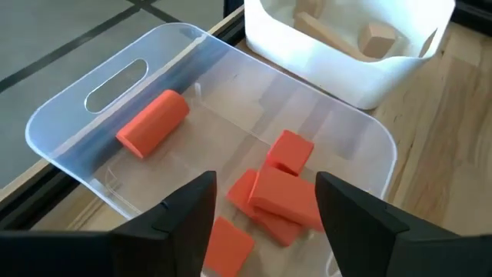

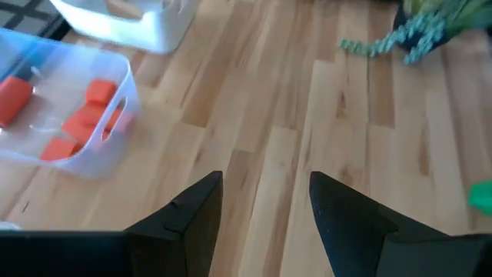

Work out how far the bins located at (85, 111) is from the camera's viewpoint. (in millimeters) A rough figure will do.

311 millimeters

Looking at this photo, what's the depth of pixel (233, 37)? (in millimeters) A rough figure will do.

420 millimeters

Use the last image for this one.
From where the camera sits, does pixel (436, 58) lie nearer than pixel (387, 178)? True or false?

false

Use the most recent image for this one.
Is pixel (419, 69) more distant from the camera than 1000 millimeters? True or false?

false

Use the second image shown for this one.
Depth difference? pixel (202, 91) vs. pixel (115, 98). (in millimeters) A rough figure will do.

103 millimeters

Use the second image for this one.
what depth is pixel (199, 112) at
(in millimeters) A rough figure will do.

350 millimeters

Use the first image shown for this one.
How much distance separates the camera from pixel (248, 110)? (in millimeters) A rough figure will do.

256 millimeters

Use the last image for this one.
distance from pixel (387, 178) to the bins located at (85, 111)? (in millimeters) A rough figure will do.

397 millimeters

